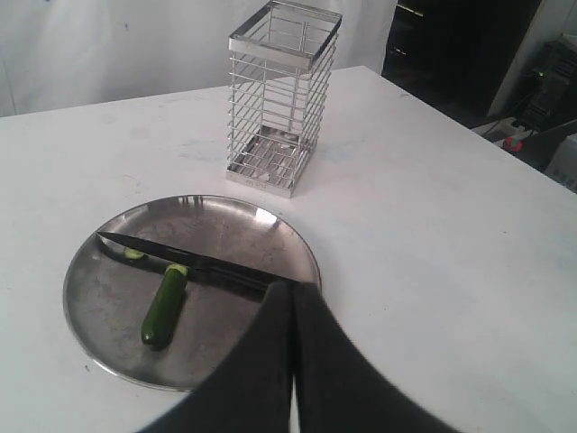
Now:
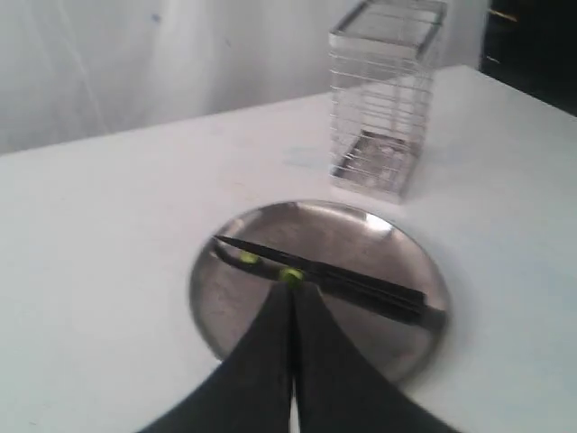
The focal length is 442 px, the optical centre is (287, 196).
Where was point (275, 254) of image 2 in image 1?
[161, 250]
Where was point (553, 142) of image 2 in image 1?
[430, 142]
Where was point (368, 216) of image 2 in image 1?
[258, 210]
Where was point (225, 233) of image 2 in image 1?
[109, 229]
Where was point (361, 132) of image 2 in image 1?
[260, 127]
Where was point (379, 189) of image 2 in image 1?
[270, 184]
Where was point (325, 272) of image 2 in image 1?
[210, 266]
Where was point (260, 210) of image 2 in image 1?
[148, 205]
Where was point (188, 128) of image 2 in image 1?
[78, 116]
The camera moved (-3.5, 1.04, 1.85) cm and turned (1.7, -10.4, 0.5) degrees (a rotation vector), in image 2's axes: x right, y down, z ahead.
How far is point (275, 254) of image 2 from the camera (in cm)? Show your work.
In image 1: (161, 250)
Lens distortion: small
Without the rotation = (161, 250) rotated by (-1.7, 10.4, -0.5) degrees = (245, 262)
Shift in x = 245 - 275 = -30 px
Pixels from centre = 245 - 287 = -42 px
Depth = (focal length * move right - pixels from centre * move ahead) / shift = (442 * (-3.5) - (-42) * 1.85) / (-30) = (-1547 - (-77.7)) / (-30) = -1469.3 / (-30) = 49.0 cm
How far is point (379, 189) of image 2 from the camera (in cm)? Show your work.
In image 1: (270, 184)
Lens distortion: small
Without the rotation = (270, 184) rotated by (-1.7, 10.4, -0.5) degrees = (351, 197)
Shift in x = 351 - 379 = -28 px
Pixels from centre = 351 - 287 = 64 px
Depth = (focal length * move right - pixels from centre * move ahead) / shift = (442 * (-3.5) - 64 * 1.85) / (-28) = (-1547 - 118.4) / (-28) = -1665.4 / (-28) = 59.5 cm
